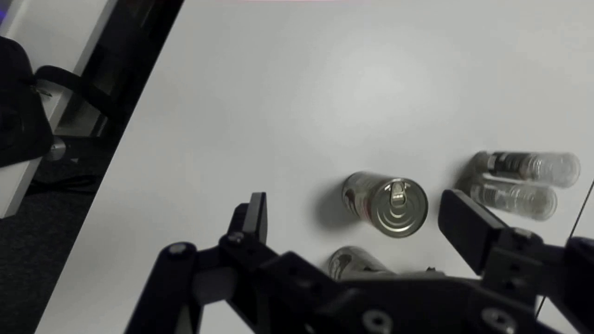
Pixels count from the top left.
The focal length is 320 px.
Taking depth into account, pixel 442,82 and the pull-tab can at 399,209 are 239 millimetres apart.
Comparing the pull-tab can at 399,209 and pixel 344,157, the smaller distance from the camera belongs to the pull-tab can at 399,209.
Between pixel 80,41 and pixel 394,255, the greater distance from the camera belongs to pixel 394,255.
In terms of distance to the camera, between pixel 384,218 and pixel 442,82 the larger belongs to pixel 442,82.
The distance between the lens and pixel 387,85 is 481 millimetres.
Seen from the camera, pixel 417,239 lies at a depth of 510 millimetres.
